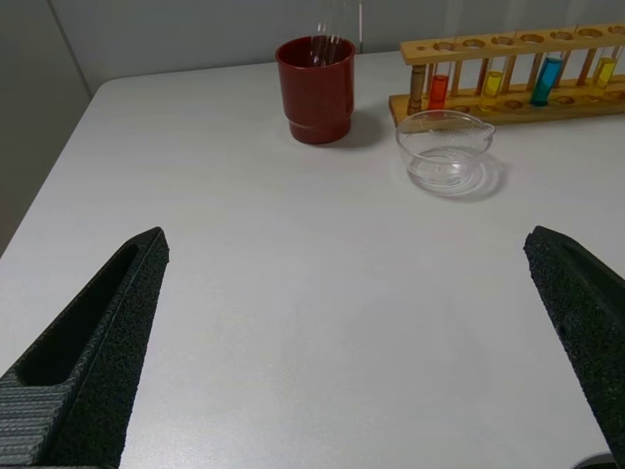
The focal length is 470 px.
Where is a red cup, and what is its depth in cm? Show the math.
Position in the image: (316, 87)
Opposite edges: (281, 90), (353, 90)
Size in pixels = 353 - 281 = 72 px
Physical size: about 7.4 cm
Depth = focal length * physical size / size in pixels = 470 * 7.4 / 72 = 48.3 cm
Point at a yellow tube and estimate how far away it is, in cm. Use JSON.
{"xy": [495, 76], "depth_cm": 49.3}
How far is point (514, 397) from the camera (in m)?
0.29
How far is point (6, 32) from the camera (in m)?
0.63
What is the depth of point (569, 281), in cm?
10.3
